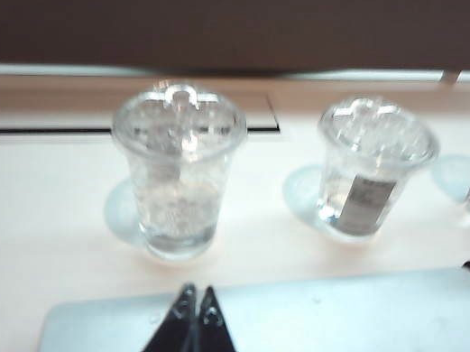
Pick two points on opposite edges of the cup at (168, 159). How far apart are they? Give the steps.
True span ≈ 13.8 cm
Endpoints: (143, 239), (193, 85)
Span in the image = √((193 - 143)² + (239 - 85)²) = 162 px
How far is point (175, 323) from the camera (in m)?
0.082
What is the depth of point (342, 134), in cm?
33.3
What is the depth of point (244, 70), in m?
0.615
